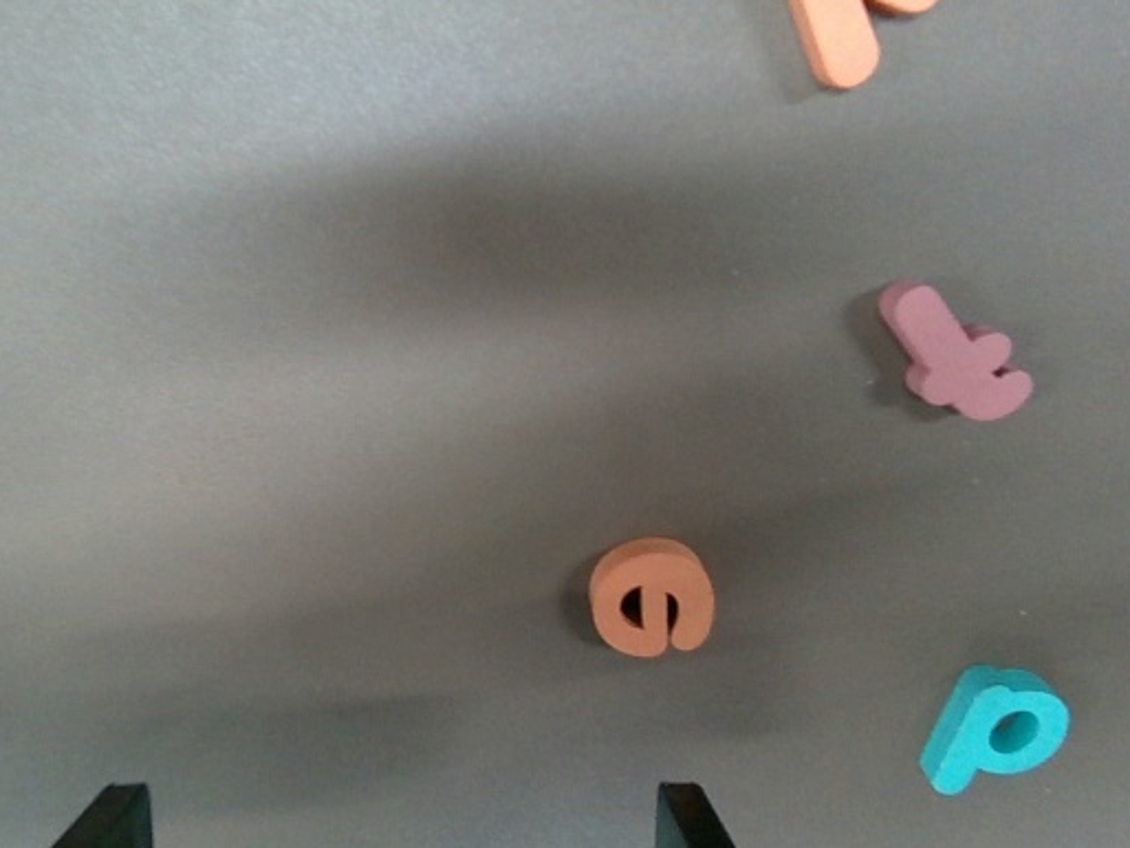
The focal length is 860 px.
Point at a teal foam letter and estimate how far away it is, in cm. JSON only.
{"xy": [1005, 721], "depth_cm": 19.5}
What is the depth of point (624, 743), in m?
0.20
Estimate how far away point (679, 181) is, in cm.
15.2
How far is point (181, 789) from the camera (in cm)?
20.7
